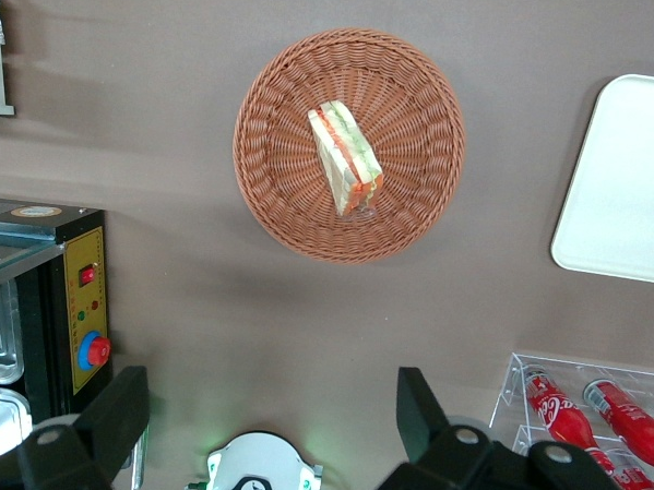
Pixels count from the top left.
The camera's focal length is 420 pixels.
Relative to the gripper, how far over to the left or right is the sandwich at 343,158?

Right 55 millimetres

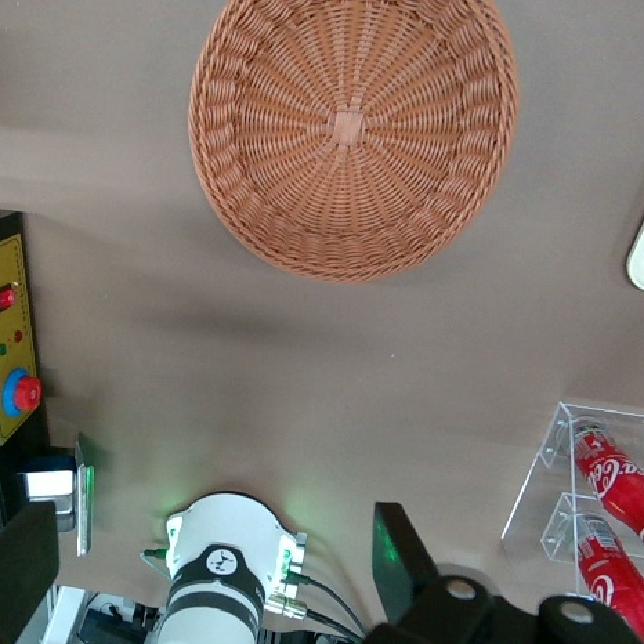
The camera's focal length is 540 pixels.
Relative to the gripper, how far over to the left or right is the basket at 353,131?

Right 105 millimetres

